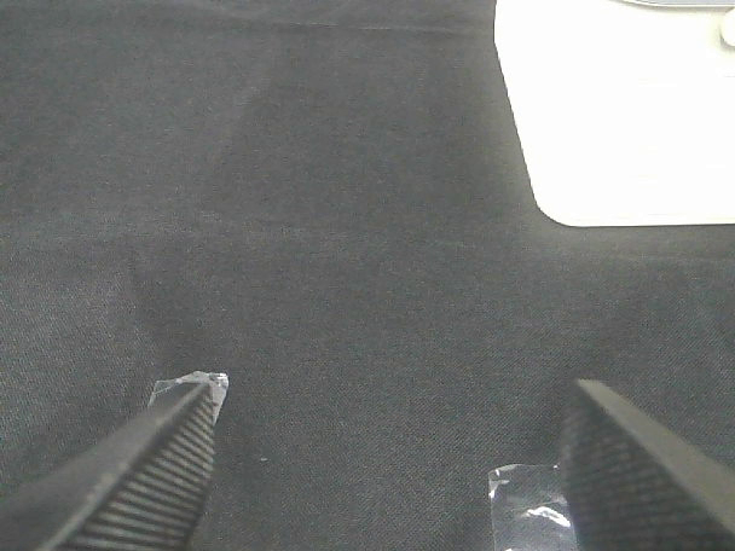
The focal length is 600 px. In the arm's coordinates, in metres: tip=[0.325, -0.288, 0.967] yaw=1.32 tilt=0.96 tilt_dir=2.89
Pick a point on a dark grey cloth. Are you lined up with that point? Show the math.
Dark grey cloth: at (275, 193)
Where the gripper would land, going straight down: below the picture
Error right in the picture ~ -0.085 m
Error up in the picture ~ 0.301 m
Picture right, in the arm's axes = (cos(yaw), sin(yaw)) = (cos(1.32), sin(1.32)) = (0.248, 0.969)
Picture up, in the arm's axes = (-sin(yaw), cos(yaw)) = (-0.969, 0.248)
Move = error right * picture right + error up * picture up = -0.085 * (0.248, 0.969) + 0.301 * (-0.969, 0.248) = (-0.313, -0.008) m
Target = tip + move = (0.325, -0.288) + (-0.313, -0.008) = (0.012, -0.296) m
Distance to move = sqrt((-0.313)**2 + (-0.008)**2) = 0.313 m
Lined up (within 0.02 m)? 0.313 >= 0.02, so no
